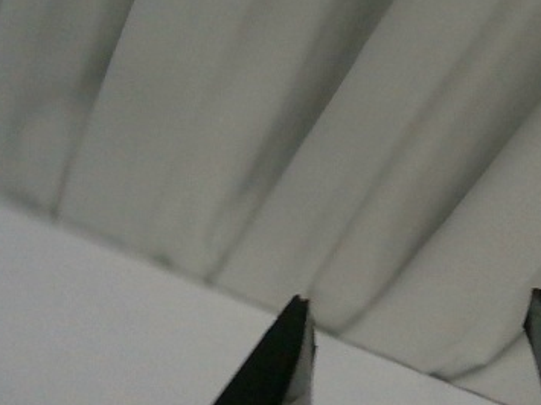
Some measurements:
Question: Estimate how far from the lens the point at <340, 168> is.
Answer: 46.6 cm

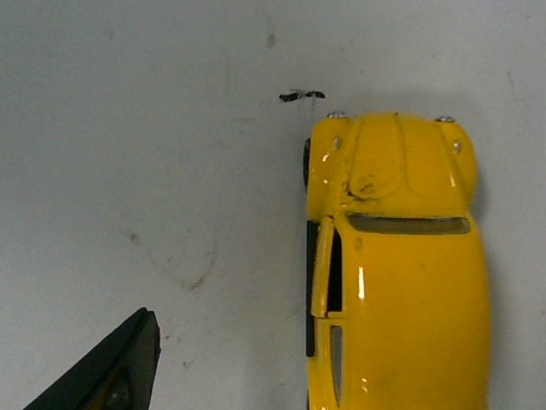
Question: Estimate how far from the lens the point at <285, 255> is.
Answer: 14.6 cm

